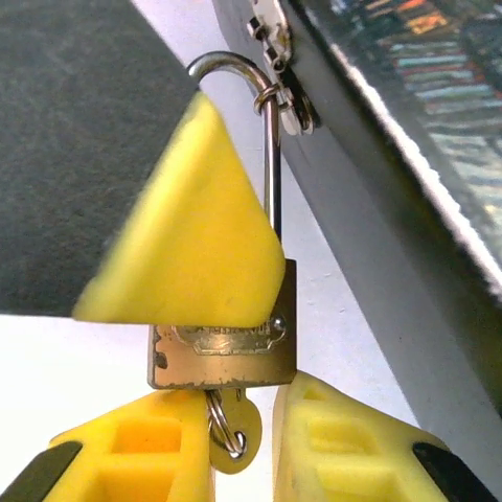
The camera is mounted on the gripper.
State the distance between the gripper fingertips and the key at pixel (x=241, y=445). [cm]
1.2 cm from the fingertips.
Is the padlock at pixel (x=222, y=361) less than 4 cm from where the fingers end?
Yes.
